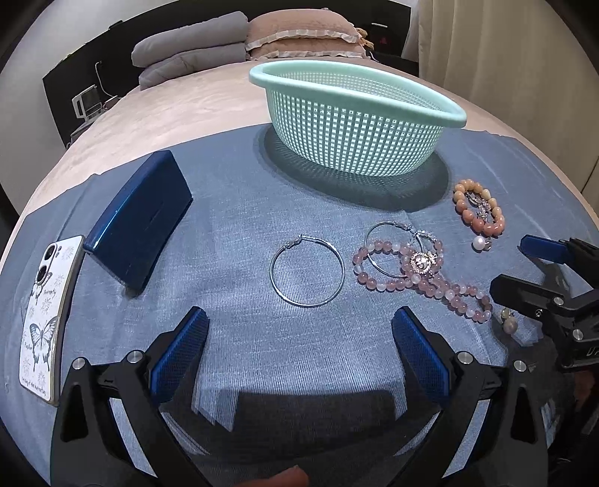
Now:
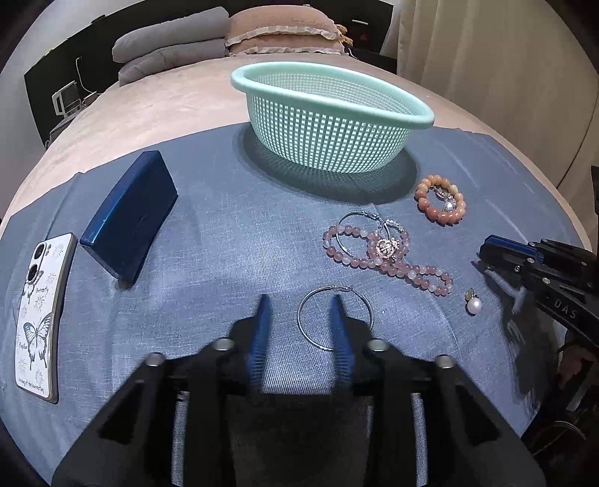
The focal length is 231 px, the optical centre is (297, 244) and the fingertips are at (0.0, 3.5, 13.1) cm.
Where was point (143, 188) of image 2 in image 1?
[153, 190]
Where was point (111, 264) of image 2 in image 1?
[114, 269]
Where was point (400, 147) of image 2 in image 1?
[431, 149]
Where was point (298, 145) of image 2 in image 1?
[323, 144]
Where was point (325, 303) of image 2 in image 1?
[351, 323]
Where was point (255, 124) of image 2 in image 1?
[276, 122]
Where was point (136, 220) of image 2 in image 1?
[145, 224]
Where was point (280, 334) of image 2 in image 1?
[299, 359]
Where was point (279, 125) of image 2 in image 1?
[301, 123]
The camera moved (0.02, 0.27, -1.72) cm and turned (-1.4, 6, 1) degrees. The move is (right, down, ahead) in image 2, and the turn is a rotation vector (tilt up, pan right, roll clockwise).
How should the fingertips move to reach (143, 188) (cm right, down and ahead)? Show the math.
Same point in image 1: (153, 190)
Lens distortion: too large to triangulate
Depth ≈ 13.3 cm
Right of the camera ≈ -10.9 cm
Down from the camera ≈ -3.9 cm
Offset = (right, down, depth) − fingertips = (-10.9, -3.9, 13.3) − (0.0, 3.5, 13.1) = (-10.9, -7.4, 0.2) cm
Would the fingertips close on that exact spot? no
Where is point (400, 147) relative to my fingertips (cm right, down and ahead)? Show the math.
Same point in image 1: (431, 149)
Lens distortion: too large to triangulate
Depth ≈ 18.1 cm
Right of the camera ≈ 9.2 cm
Down from the camera ≈ -8.7 cm
Offset = (right, down, depth) − fingertips = (9.2, -8.7, 18.1) − (0.0, 3.5, 13.1) = (9.2, -12.2, 5.0) cm
Would the fingertips close on that exact spot? no
